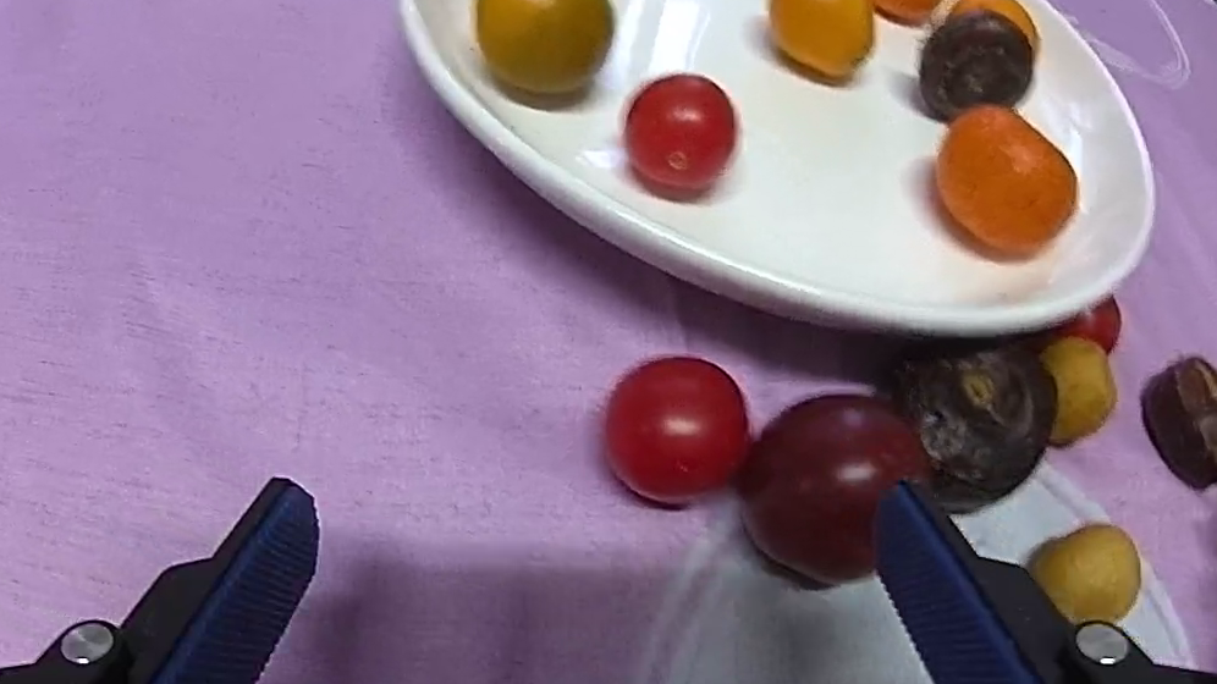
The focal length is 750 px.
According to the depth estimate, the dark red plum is 5 inches from the camera.
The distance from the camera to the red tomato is 5 inches.
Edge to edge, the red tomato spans 1 inch.
